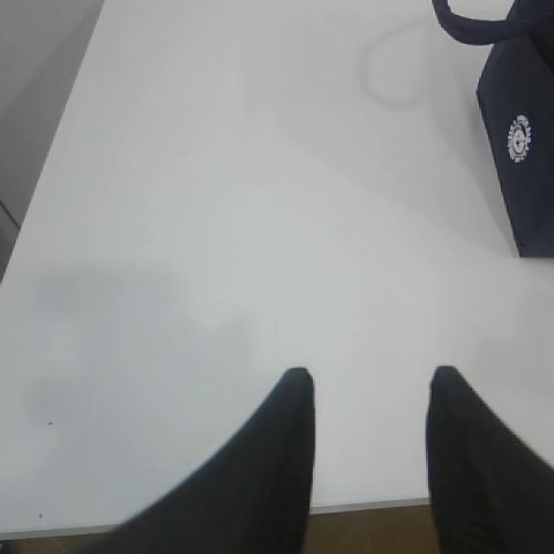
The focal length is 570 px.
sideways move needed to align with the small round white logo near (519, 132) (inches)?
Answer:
4 in right
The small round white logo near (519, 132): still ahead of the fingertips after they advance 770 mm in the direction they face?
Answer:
No
